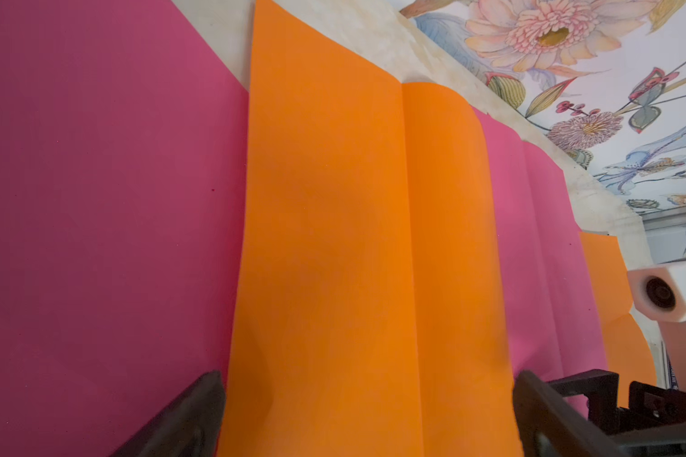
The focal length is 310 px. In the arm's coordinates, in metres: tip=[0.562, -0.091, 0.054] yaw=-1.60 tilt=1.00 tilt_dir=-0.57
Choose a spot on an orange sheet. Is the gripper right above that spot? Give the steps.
Orange sheet: at (369, 404)
Spot straight below the gripper: (313, 378)
Error right in the picture ≈ 0.028 m
Error up in the picture ≈ -0.012 m
Picture right, in the arm's axes = (cos(yaw), sin(yaw)) = (cos(-1.60), sin(-1.60)) = (-0.029, -1.000)
Picture up, in the arm's axes = (-sin(yaw), cos(yaw)) = (1.000, -0.029)
Move = error right × picture right + error up × picture up = 0.028 × (-0.029, -1.000) + (-0.012) × (1.000, -0.029) = (-0.013, -0.028) m
Target = tip + move = (0.562, -0.091) + (-0.013, -0.028) = (0.549, -0.119) m
Length of the move = √((-0.013)² + (-0.028)²) = 0.031 m
Lined up (within 0.02 m)? 0.031 ≥ 0.02, so no
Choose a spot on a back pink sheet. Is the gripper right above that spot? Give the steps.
Back pink sheet: at (93, 105)
Spot straight below the gripper: (313, 378)
Error right in the picture ≈ -0.085 m
Error up in the picture ≈ 0.083 m
Picture right, in the arm's axes = (cos(yaw), sin(yaw)) = (cos(-1.60), sin(-1.60)) = (-0.029, -1.000)
Picture up, in the arm's axes = (-sin(yaw), cos(yaw)) = (1.000, -0.029)
Move = error right × picture right + error up × picture up = -0.085 × (-0.029, -1.000) + 0.083 × (1.000, -0.029) = (0.085, 0.083) m
Target = tip + move = (0.562, -0.091) + (0.085, 0.083) = (0.647, -0.008) m
Length of the move = √(0.085² + 0.083²) = 0.119 m
Lined up (within 0.02 m)? 0.119 ≥ 0.02, so no
